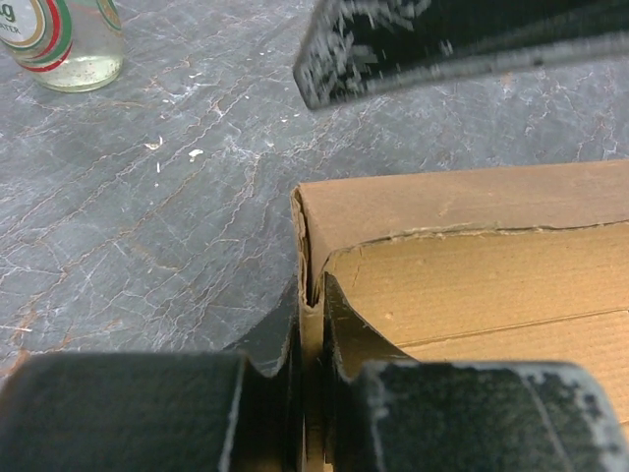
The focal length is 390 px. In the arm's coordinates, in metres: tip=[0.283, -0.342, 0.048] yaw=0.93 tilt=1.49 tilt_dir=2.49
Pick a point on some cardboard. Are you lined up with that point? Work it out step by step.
Cardboard: at (489, 265)
Spot straight below the gripper: (314, 287)
Gap right in the picture ~ 0.077 m
Gap up in the picture ~ 0.017 m
Picture right, in the arm's axes = (cos(yaw), sin(yaw)) = (cos(0.93), sin(0.93)) = (0.598, 0.802)
Picture up, in the arm's axes = (-sin(yaw), cos(yaw)) = (-0.802, 0.598)
Move = gap right * picture right + gap up * picture up = 0.077 * (0.598, 0.802) + 0.017 * (-0.802, 0.598) = (0.032, 0.072) m
Goal = tip + move = (0.283, -0.342) + (0.032, 0.072) = (0.315, -0.270) m
Distance to move = sqrt(0.032**2 + 0.072**2) = 0.079 m
Lined up (within 0.02 m)? 0.079 >= 0.02, so no
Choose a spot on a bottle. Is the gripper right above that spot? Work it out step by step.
Bottle: at (66, 41)
Spot straight below the gripper: (314, 287)
Gap right in the picture ~ -0.140 m
Gap up in the picture ~ 0.139 m
Picture right, in the arm's axes = (cos(yaw), sin(yaw)) = (cos(0.93), sin(0.93)) = (0.598, 0.802)
Picture up, in the arm's axes = (-sin(yaw), cos(yaw)) = (-0.802, 0.598)
Move = gap right * picture right + gap up * picture up = -0.140 * (0.598, 0.802) + 0.139 * (-0.802, 0.598) = (-0.195, -0.029) m
Goal = tip + move = (0.283, -0.342) + (-0.195, -0.029) = (0.088, -0.371) m
Distance to move = sqrt((-0.195)**2 + (-0.029)**2) = 0.197 m
Lined up (within 0.02 m)? 0.197 >= 0.02, so no
